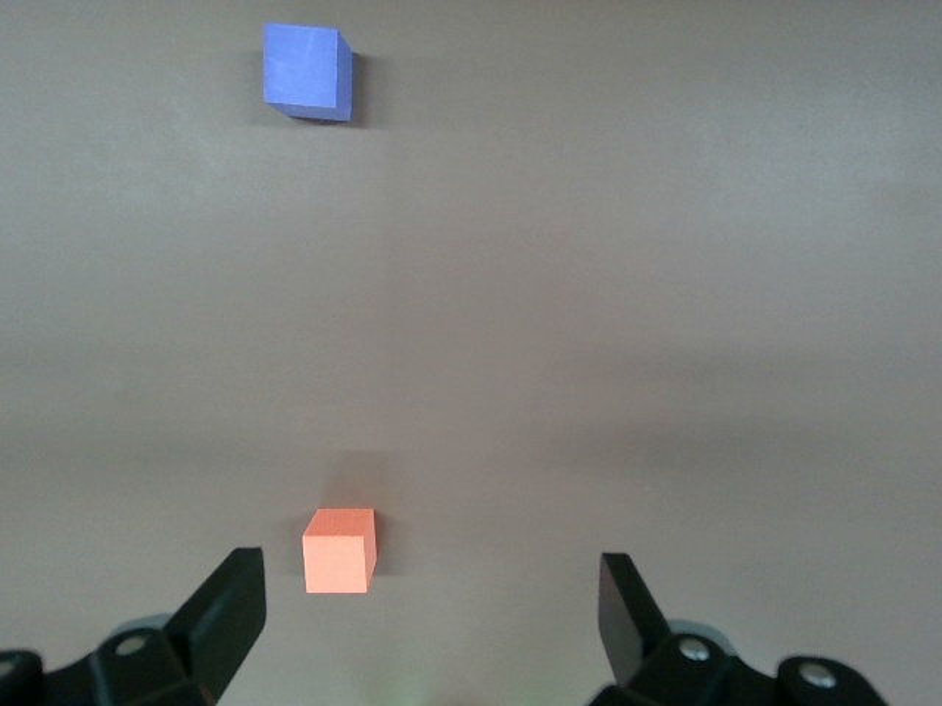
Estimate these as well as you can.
Which way do we move the orange block seen at [339, 543] to line it up with the gripper, right or left in the photo? Answer in JSON. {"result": "right"}
Would the fingertips stop short of the orange block seen at [339, 543] with the gripper advancing 0.6 m? Answer in JSON. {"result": false}
To drag the orange block seen at [339, 543] across to the blue block seen at [309, 59], does it go up or down in the image? Answer in JSON. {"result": "up"}
From the camera's view, does the gripper sit left or right of the blue block seen at [309, 59]? Answer in JSON. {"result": "right"}
